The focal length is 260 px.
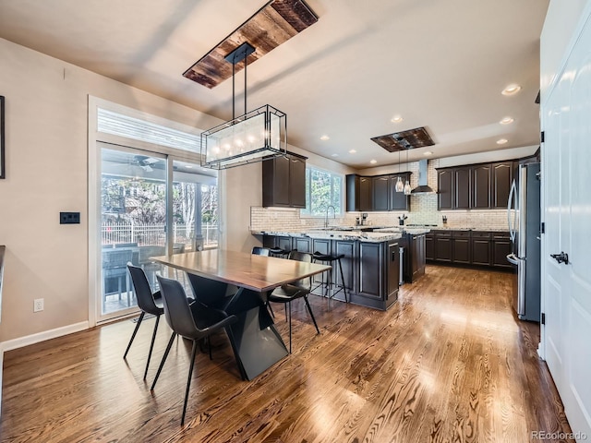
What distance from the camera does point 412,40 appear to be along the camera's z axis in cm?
226

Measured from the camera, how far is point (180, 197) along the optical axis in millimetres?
3650

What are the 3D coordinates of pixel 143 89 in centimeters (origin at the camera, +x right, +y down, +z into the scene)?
(-183, -160, 313)

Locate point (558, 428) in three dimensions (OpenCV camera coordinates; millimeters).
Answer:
(1467, 1158, 1448)

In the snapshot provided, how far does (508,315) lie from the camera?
309 cm

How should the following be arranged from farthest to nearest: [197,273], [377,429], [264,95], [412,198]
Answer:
[412,198], [264,95], [197,273], [377,429]

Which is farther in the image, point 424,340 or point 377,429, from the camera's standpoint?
point 424,340

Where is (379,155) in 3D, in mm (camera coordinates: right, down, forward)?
(2093, -1635, 6422)

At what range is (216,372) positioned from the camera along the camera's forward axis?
201 centimetres

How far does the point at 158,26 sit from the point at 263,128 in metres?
1.16

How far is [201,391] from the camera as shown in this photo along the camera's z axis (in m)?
1.78

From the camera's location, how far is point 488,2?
186 cm

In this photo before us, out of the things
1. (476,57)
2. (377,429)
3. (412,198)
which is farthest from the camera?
(412,198)

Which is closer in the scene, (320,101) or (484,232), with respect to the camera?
(320,101)

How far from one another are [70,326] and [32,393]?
1.05 m

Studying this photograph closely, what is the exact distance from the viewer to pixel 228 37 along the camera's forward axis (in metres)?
2.19

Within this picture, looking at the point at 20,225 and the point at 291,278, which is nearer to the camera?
the point at 291,278

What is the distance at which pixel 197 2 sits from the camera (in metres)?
1.87

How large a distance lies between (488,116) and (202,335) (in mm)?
4782

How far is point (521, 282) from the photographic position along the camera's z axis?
2.96 meters

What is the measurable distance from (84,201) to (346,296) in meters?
3.36

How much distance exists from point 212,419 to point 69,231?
2.40 meters

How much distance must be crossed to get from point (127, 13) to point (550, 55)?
3.15 m
